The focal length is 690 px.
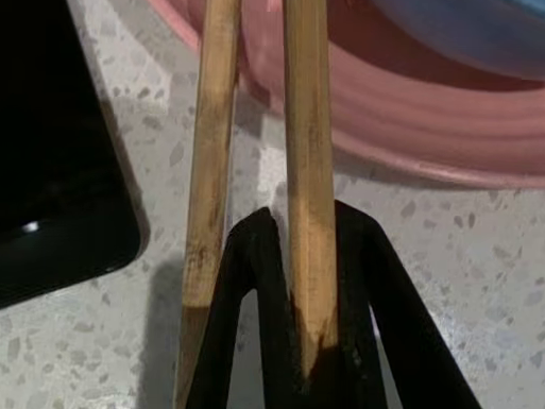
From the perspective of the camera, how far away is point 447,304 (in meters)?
0.169

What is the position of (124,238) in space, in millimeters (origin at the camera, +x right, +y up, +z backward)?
(-35, -8, -160)

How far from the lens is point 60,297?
16.4 centimetres

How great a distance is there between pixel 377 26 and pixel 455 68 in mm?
21

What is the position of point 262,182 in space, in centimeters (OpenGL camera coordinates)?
(-0.3, 0.5, -17.0)

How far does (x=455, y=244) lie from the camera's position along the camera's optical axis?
0.561 ft

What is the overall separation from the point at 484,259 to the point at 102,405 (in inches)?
3.94

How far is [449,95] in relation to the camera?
6.42 inches

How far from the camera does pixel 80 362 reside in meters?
0.163

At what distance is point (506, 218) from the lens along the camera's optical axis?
0.566ft

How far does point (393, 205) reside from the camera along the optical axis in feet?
0.563

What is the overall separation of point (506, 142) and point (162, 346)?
0.303 ft

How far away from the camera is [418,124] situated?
0.512ft

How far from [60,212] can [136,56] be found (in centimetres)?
4.3

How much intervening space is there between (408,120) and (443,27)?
0.026 metres

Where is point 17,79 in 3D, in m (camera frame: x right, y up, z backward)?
(-0.061, 0.029, -0.163)

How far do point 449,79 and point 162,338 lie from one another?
92 millimetres

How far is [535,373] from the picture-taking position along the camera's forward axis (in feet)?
0.551
